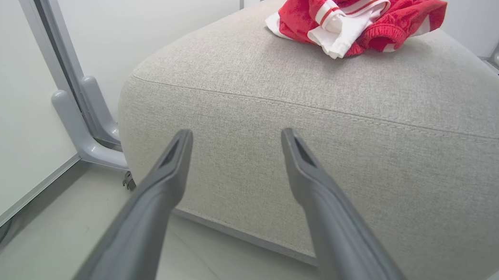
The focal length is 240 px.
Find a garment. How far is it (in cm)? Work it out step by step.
Pixel: (350, 11)
Edges: (282, 6), (445, 6)
Apparent size = 445 - 282 = 163 px
Physical size ≈ 19.8 cm
Depth = focal length * physical size / apparent size = 240 * 19.8 / 163 = 29.2 cm
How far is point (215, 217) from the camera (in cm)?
37.4
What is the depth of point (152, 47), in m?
0.779
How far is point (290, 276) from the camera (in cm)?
41.7
